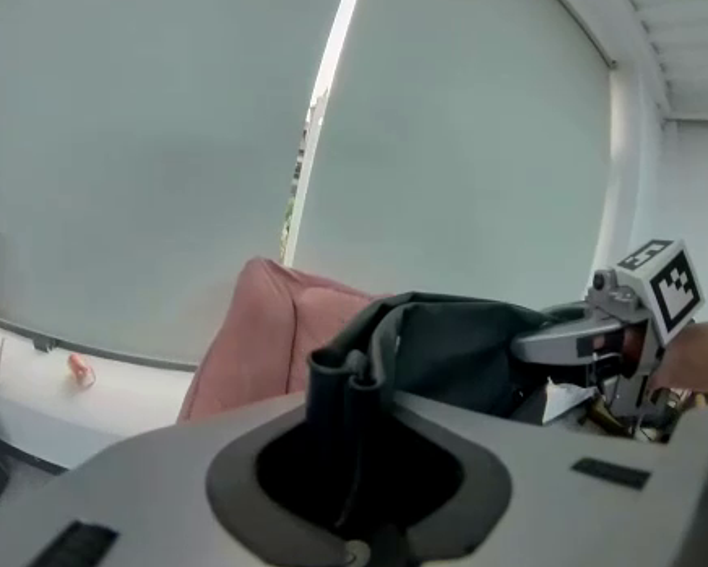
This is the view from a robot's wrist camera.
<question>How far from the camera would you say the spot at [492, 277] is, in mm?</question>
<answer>It's roughly 907 millimetres from the lens.</answer>
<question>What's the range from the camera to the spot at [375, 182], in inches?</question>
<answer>Its depth is about 26 inches.</answer>
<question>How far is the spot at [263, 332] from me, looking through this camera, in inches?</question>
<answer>I'd estimate 16 inches.</answer>
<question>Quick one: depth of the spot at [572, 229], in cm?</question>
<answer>103 centimetres from the camera.</answer>
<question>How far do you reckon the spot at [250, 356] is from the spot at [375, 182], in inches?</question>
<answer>21 inches</answer>
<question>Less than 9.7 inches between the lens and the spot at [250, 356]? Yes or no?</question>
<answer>no</answer>
